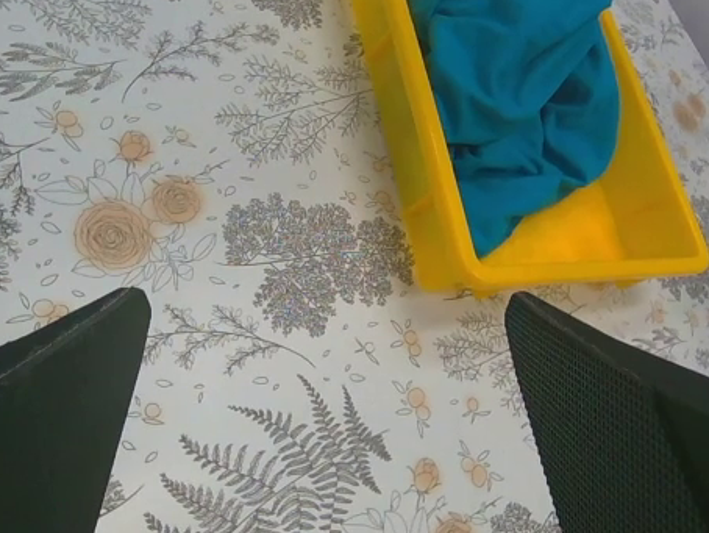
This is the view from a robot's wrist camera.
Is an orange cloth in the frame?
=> No
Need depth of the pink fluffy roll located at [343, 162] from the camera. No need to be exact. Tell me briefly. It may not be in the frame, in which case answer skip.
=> skip
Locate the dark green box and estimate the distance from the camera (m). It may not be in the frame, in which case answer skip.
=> skip
